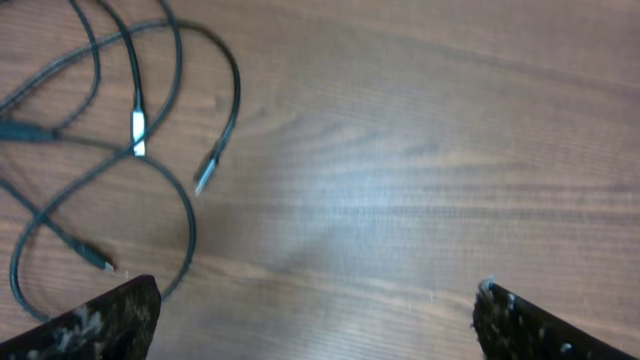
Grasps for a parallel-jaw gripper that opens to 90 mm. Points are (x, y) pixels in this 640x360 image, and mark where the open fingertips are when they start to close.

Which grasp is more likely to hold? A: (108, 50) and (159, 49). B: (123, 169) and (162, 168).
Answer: A

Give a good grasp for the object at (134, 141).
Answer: [[121, 90], [159, 88]]

